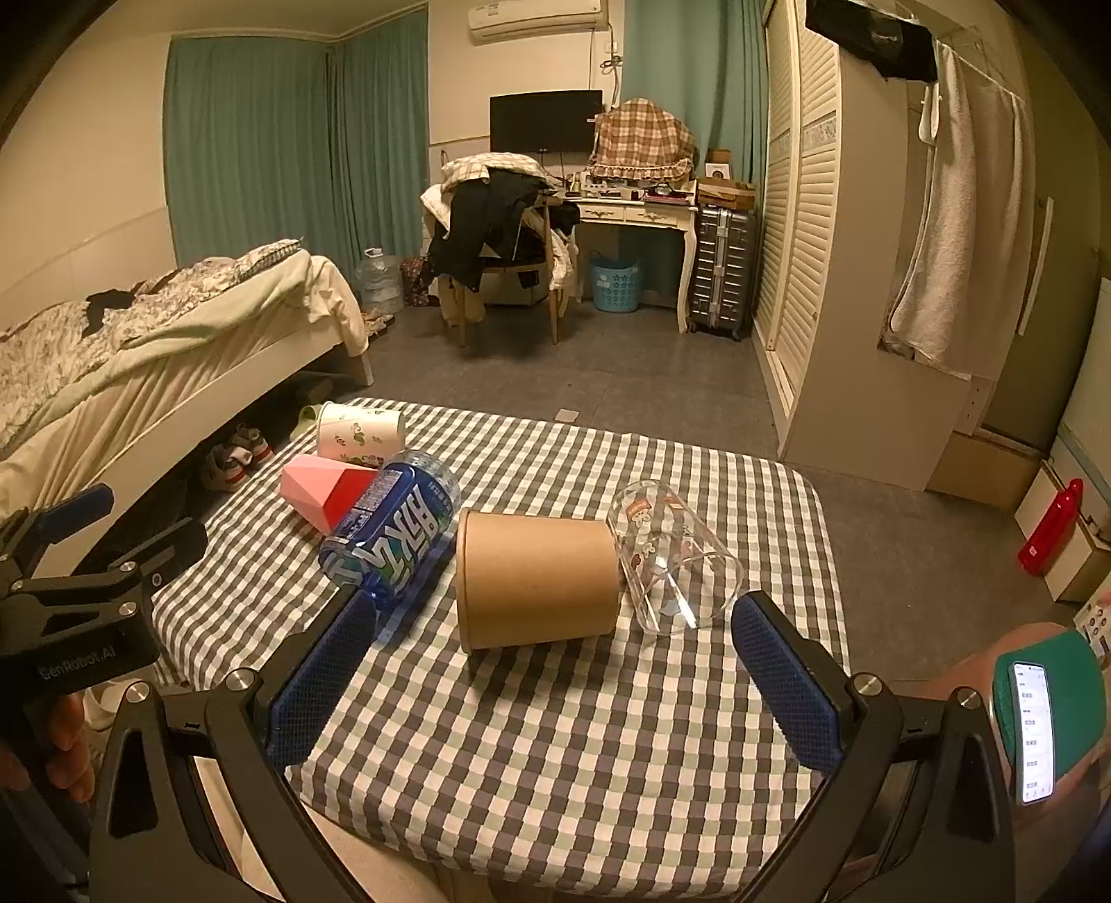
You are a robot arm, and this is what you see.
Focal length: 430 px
To grasp the brown paper cup at (530,578), what opening width is needed in inches? Answer in a sentence. Answer: The width of the brown paper cup at (530,578) is 3.4 in.
